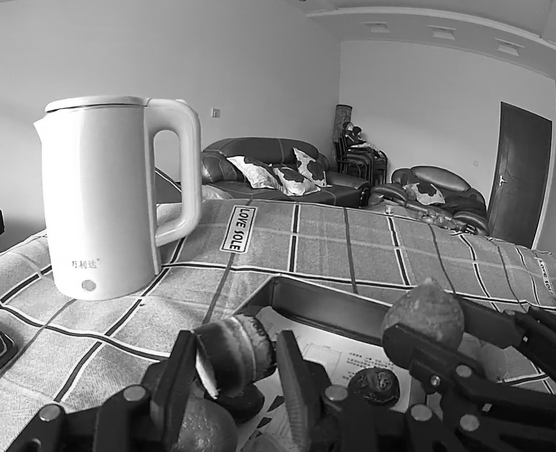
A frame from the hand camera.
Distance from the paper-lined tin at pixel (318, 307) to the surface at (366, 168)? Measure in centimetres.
381.2
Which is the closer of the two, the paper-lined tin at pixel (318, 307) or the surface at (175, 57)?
paper-lined tin at pixel (318, 307)
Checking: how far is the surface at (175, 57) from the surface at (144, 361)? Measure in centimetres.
263.5
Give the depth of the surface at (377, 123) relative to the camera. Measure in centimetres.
409.1
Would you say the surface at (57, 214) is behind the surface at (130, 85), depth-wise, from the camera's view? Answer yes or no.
No.
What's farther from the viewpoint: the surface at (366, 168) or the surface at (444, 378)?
surface at (366, 168)
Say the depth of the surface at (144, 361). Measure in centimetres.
19.1
